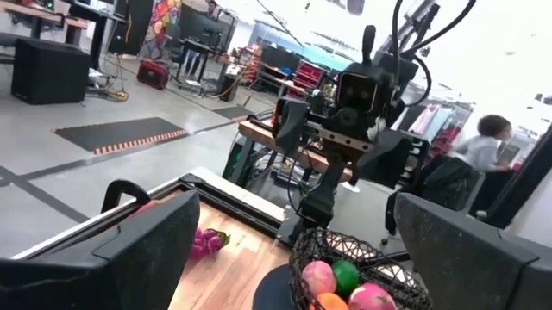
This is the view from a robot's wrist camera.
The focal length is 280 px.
1. What depth does the camera see the surface at (338, 109) at? Answer in a sentence.
Looking through the camera, the surface at (338, 109) is about 35 cm away.
2. Tell me which of the surface at (79, 133) and the surface at (260, 50) is more distant from the lens. Answer in a sentence.
Seen from the camera, of the surface at (79, 133) and the surface at (260, 50) the further one is the surface at (260, 50).
3. Say which is nearer to the lens: the surface at (55, 148) or the surface at (323, 43). Answer in a sentence.
Checking the surface at (55, 148) against the surface at (323, 43), the one with less depth is the surface at (55, 148).
4. Kindly provide the distance between the surface at (338, 109) and the surface at (431, 188). Answer in a sentence.
The surface at (338, 109) and the surface at (431, 188) sit about 14 cm from each other.
5. I'm trying to figure out if the surface at (431, 188) or the surface at (473, 57) is closer to the camera. Which? Answer in a sentence.
Of the two, the surface at (431, 188) and the surface at (473, 57), the one nearest the camera is the surface at (431, 188).
6. Estimate the true distance between the surface at (473, 57) and the surface at (323, 43). Answer in a sentence.
The segment joining the surface at (473, 57) and the surface at (323, 43) has a length of 242 cm.
